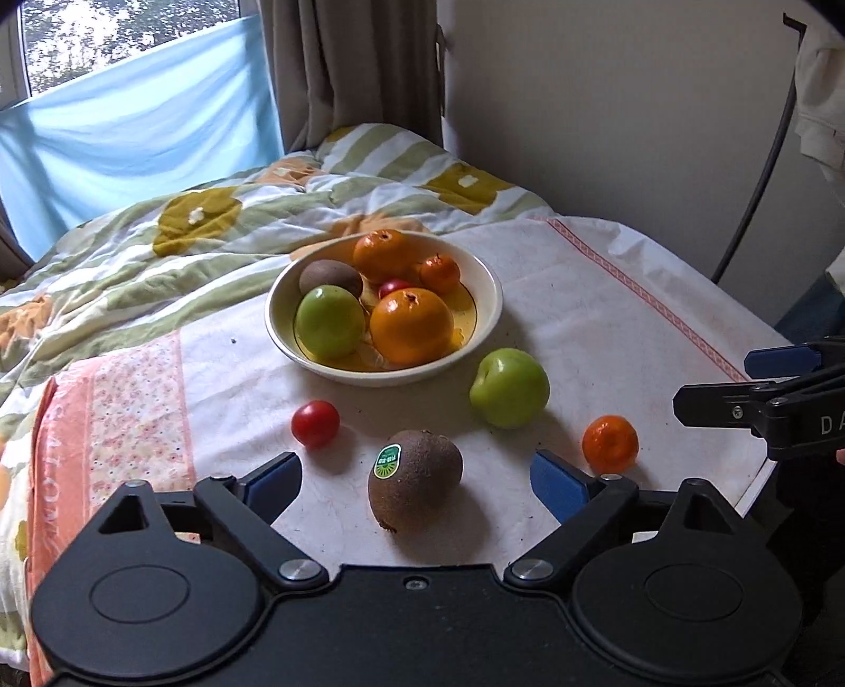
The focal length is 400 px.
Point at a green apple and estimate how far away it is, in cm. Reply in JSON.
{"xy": [508, 392], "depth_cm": 24.7}
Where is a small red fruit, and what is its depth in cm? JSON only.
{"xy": [315, 423], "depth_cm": 25.3}
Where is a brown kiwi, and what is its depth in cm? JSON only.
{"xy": [409, 492], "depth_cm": 20.7}
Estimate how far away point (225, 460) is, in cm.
25.5
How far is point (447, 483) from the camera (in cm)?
21.6
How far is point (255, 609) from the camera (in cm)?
4.9
